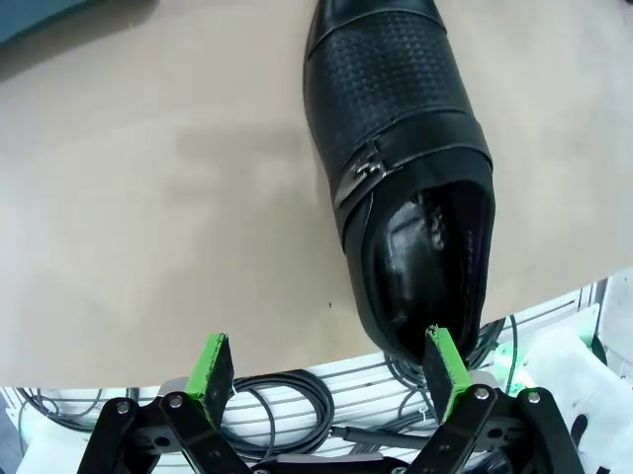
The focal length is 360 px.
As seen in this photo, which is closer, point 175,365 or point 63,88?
point 63,88

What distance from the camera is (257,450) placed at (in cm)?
45.4

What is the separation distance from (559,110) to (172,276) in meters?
0.343

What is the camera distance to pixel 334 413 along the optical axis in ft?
1.534

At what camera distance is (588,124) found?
251 mm

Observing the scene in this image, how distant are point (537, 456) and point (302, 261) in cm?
19.9

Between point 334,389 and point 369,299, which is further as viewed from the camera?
point 334,389

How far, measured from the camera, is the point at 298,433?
464 millimetres

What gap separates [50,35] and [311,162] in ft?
0.753

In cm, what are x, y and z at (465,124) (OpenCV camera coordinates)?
(7.1, -5.5, 15.5)

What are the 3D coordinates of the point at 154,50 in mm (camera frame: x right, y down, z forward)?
(-109, -128, 201)

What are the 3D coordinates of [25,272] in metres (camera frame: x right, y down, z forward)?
(-0.242, 0.027, 0.225)

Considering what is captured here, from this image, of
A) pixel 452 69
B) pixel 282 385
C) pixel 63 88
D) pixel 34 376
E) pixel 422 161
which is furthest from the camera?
pixel 282 385

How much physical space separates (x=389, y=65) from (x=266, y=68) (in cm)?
8.4

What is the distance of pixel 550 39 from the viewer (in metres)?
0.228

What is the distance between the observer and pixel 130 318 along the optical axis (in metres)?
0.246

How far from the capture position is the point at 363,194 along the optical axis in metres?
0.170

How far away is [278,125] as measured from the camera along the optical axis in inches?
8.90

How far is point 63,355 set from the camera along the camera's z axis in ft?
0.811

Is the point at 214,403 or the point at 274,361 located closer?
the point at 214,403

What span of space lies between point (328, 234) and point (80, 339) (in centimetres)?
22.3

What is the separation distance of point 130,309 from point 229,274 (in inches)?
3.40

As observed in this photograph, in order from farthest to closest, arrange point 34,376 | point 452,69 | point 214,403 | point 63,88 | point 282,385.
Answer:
point 282,385 > point 34,376 > point 63,88 > point 452,69 > point 214,403
